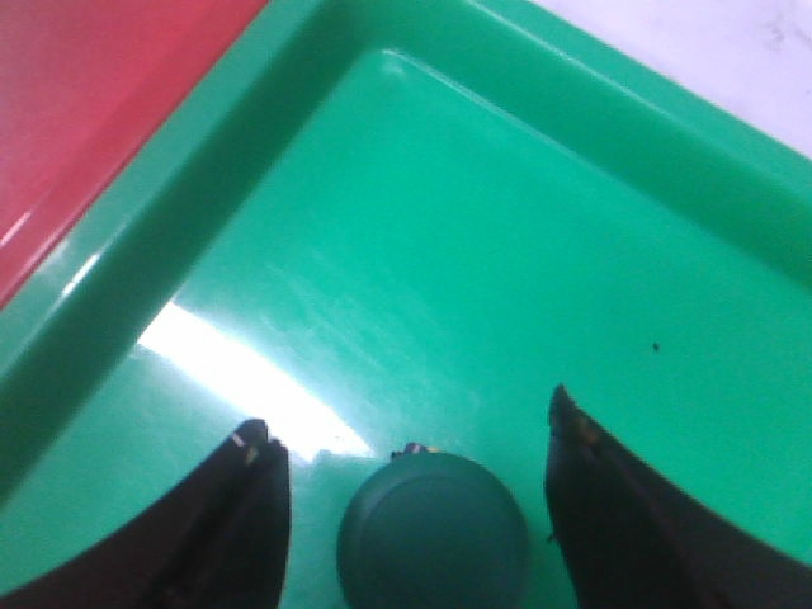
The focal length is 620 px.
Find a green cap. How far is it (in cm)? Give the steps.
Location: (432, 534)
Edges: (340, 526), (527, 526)
Size in the image = 527 - 340 = 187 px
Physical size ≈ 3.8 cm
Depth = focal length · physical size / size in the image = 620 · 3.8 / 187 = 12.6 cm
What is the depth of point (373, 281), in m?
0.218
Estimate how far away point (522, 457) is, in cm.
20.5
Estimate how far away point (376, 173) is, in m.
0.229
